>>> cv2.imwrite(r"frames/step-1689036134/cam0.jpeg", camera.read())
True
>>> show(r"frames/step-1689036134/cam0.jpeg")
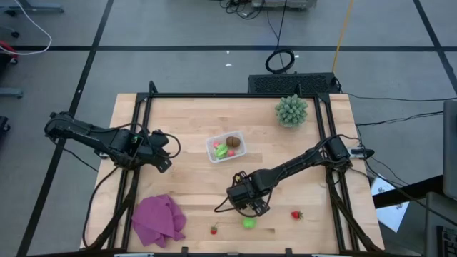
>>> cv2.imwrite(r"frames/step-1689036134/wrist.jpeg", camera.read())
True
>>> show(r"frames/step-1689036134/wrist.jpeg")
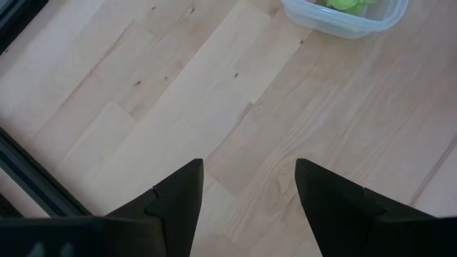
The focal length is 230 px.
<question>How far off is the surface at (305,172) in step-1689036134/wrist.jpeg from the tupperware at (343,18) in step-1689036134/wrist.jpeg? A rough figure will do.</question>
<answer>About 189 mm</answer>
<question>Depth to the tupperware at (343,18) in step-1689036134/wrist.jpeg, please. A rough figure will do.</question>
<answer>About 216 mm</answer>
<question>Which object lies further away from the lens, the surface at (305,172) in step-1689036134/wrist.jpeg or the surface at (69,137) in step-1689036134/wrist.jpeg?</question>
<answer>The surface at (69,137) in step-1689036134/wrist.jpeg</answer>
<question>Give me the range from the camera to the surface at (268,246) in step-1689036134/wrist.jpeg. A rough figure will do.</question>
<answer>About 238 mm</answer>
